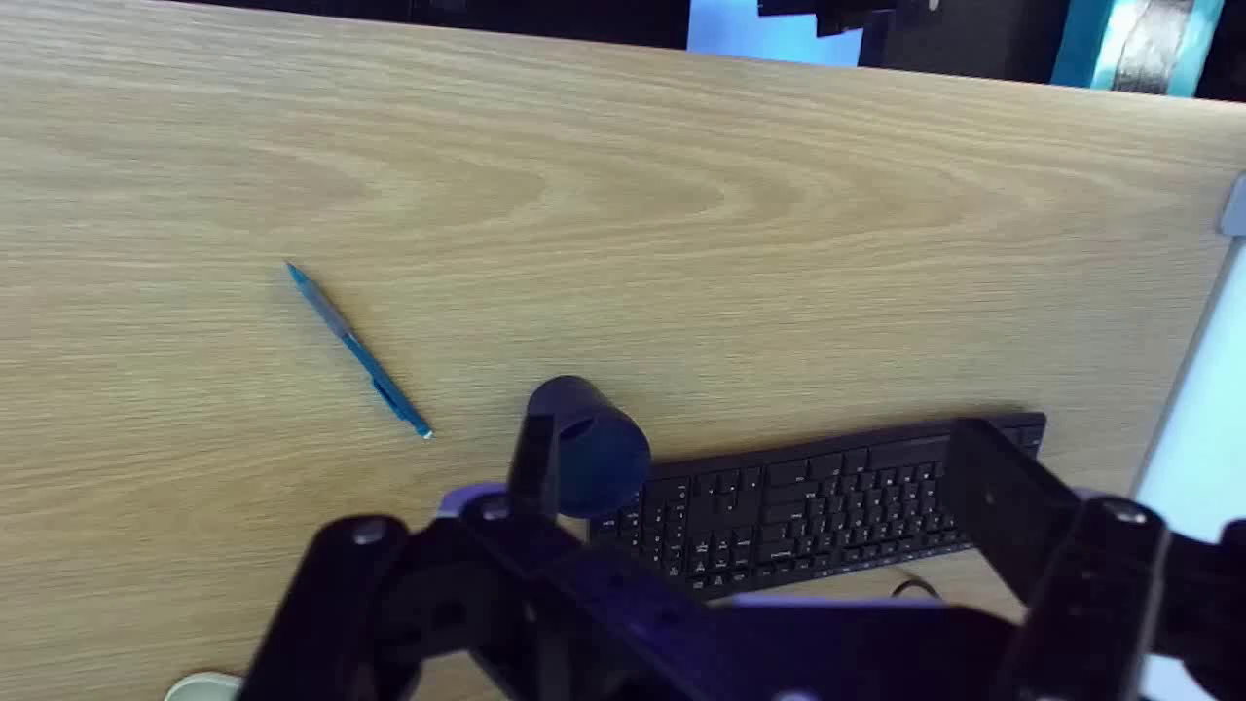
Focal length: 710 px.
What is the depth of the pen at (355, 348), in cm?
45.4
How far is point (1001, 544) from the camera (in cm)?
13.8
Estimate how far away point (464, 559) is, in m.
0.111
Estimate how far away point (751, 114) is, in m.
0.468
